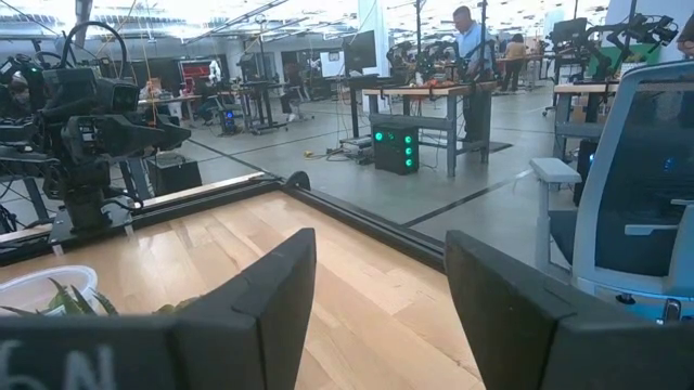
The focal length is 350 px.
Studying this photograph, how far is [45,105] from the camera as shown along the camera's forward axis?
53.9cm

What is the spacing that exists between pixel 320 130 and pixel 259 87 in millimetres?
1105

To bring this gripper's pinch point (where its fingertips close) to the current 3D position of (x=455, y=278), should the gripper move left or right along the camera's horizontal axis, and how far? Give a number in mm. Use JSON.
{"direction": "right", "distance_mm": 20}

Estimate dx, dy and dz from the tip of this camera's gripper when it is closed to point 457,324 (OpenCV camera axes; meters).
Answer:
(0.102, 0.112, 0.243)

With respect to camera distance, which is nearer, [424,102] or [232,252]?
[232,252]

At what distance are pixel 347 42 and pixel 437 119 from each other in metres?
1.475

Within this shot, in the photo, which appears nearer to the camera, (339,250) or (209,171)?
(339,250)

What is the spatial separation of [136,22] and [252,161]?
2.540m

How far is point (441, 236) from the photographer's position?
256.2cm

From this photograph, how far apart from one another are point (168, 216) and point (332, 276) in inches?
16.67

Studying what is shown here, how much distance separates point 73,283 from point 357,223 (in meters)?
0.377

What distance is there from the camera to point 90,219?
62.5 cm

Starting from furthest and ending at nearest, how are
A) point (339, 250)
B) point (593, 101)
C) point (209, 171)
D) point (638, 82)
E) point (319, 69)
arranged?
point (319, 69) > point (209, 171) > point (593, 101) > point (638, 82) > point (339, 250)

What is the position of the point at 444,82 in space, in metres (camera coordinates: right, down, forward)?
(0.972, -1.115, 3.458)

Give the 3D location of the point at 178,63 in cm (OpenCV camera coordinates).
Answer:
(-234.1, -184.6, 485.9)

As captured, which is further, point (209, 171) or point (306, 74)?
point (306, 74)

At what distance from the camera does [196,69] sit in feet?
16.390

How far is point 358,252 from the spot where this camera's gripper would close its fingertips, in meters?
0.405

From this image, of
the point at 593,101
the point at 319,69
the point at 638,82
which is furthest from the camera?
the point at 319,69

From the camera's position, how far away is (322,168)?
4.500 meters

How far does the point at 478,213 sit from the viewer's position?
289.7cm

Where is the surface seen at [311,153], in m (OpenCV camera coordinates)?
(-0.473, -0.583, 4.866)

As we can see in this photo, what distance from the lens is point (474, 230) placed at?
8.564ft

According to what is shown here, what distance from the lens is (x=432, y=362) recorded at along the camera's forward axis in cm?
31.1

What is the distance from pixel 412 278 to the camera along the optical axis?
435mm

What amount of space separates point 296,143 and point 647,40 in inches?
155.22

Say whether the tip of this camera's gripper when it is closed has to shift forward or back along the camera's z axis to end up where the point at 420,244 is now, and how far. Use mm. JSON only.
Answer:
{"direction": "forward", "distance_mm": 376}
